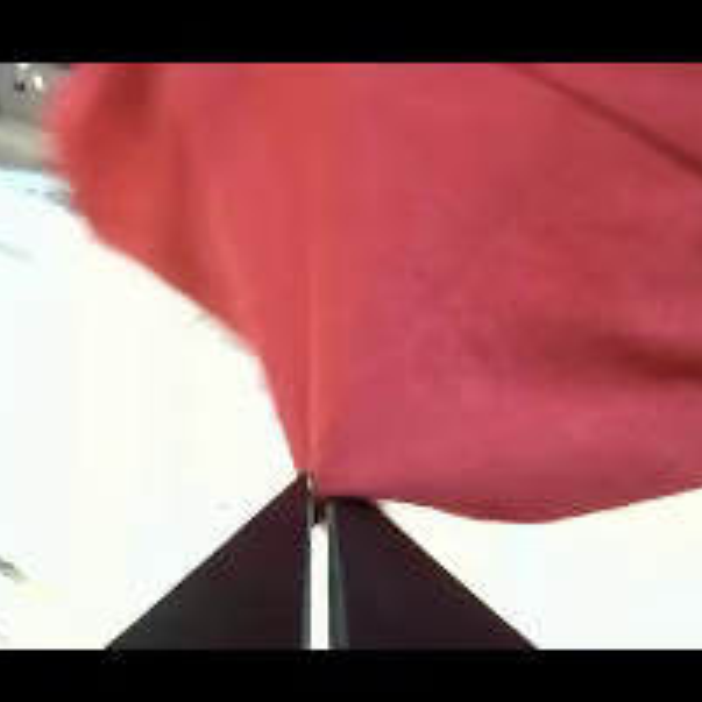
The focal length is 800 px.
which one closer to camera, the spot at pixel (619, 578) or the spot at pixel (246, 459)?
The spot at pixel (619, 578), it seems.

please estimate depth for the spot at pixel (12, 337)
It's about 13.6 inches away.

So how far away from us is the spot at pixel (427, 591) in this picture?
I'd say 4.4 inches.

